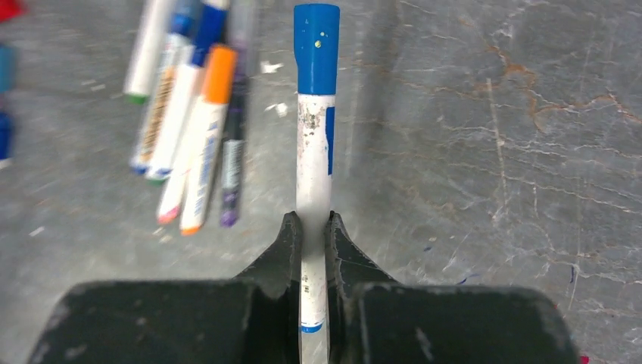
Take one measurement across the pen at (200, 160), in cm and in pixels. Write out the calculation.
Actual span: about 12.2 cm
Edge pixels: (185, 234), (224, 46)
Span in the image = sqrt((224 - 185)^2 + (234 - 46)^2) = 192 px
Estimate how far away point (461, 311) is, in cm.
3.2
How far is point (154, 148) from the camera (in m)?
0.20
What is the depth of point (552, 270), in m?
0.20
